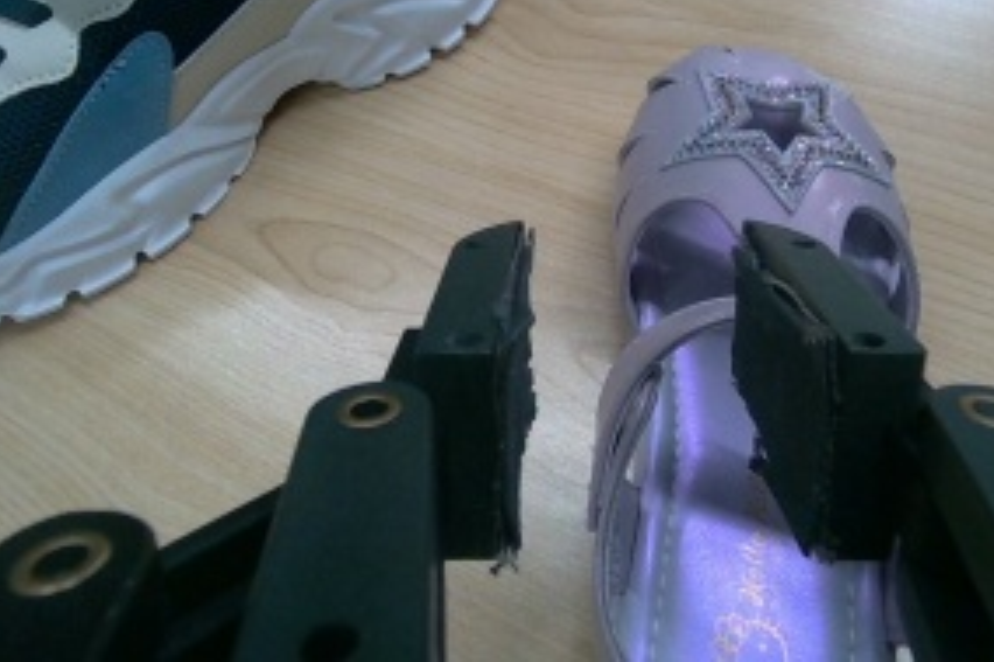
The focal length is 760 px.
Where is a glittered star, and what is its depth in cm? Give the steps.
Location: (768, 127)
Opposite edges: (713, 110), (884, 180)
Size in pixels = √((884 − 713)² + (180 − 110)²) = 185 px
True size ≈ 4.0 cm
Distance from the camera = focal length × true size / size in pixels = 760 × 4.0 / 185 = 16.4 cm
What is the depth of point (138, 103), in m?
0.190
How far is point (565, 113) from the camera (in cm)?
23.8
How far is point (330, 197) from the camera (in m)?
0.221
